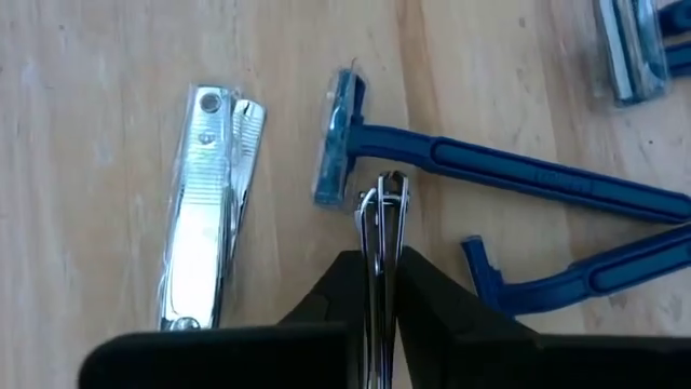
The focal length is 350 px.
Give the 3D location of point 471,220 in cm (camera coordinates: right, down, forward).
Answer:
(3.7, 0.7, 10.6)

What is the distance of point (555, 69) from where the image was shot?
108 millimetres

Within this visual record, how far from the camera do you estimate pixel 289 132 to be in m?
0.104

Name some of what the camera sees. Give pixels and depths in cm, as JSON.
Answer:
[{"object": "silvery nail clipper", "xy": [382, 233], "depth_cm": 9.8}]

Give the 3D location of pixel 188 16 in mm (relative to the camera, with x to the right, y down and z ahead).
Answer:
(-48, -54, 104)

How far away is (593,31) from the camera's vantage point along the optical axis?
0.357 ft

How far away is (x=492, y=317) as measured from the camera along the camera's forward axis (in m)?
0.064

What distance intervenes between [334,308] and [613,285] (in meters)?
0.083

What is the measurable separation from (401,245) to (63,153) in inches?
3.99

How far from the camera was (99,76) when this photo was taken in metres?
0.102

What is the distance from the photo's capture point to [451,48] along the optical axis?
0.107m

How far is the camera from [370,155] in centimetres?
9.4

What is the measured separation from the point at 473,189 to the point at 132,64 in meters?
0.108

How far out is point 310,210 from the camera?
104 millimetres

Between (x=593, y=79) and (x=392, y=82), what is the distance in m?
0.063
